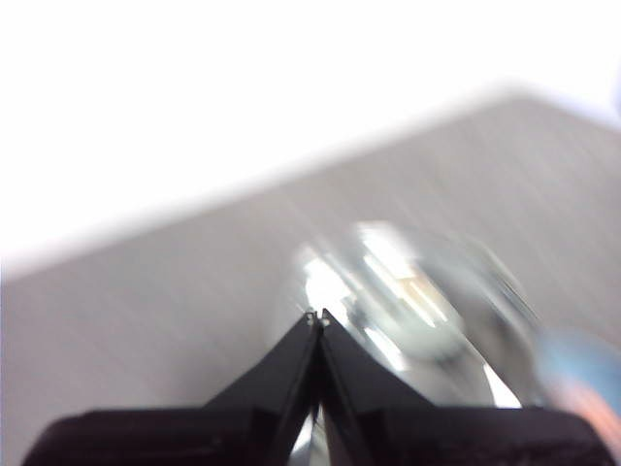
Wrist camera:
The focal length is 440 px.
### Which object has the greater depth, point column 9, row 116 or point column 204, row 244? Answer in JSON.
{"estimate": "point column 204, row 244"}

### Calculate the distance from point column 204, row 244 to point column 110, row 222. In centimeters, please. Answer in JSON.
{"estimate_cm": 16.4}

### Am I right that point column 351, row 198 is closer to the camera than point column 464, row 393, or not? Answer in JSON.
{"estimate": false}

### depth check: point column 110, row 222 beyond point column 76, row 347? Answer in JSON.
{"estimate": true}

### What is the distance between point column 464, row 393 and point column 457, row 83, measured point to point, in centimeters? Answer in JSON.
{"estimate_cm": 72.5}

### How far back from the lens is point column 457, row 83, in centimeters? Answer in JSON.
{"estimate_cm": 97.8}

